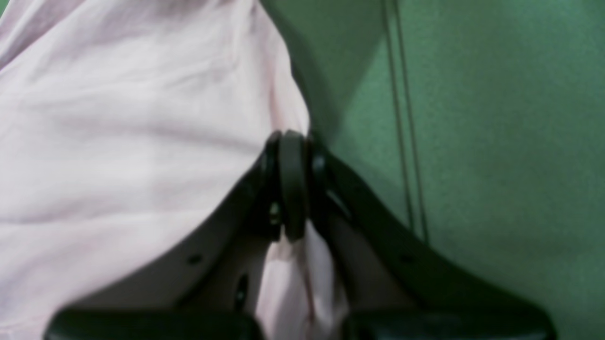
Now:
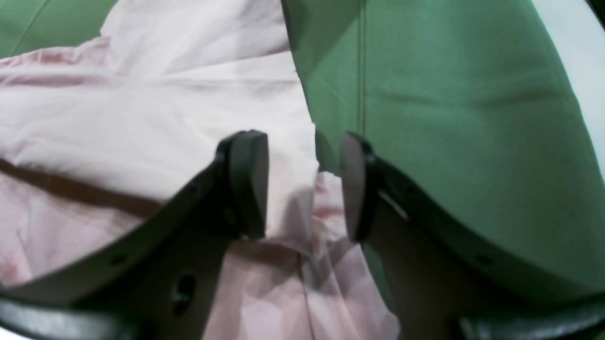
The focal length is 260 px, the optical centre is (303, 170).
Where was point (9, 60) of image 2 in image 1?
out of view
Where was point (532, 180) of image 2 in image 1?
out of view
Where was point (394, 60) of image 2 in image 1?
[486, 128]
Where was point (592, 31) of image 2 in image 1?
out of view
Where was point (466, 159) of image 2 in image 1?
out of view
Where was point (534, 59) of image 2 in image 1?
out of view
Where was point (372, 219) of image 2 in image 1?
on the gripper
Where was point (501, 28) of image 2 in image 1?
out of view
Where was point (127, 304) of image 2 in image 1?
on the gripper
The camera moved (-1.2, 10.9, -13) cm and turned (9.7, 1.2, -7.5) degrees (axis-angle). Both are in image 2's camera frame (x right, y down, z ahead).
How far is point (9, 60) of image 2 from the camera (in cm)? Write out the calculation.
Same point in image 1: out of view, so can't triangulate
Estimated depth ≈ 25.2 cm
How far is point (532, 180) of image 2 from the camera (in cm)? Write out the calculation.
Same point in image 1: out of view, so can't triangulate
Estimated depth ≈ 18.1 cm
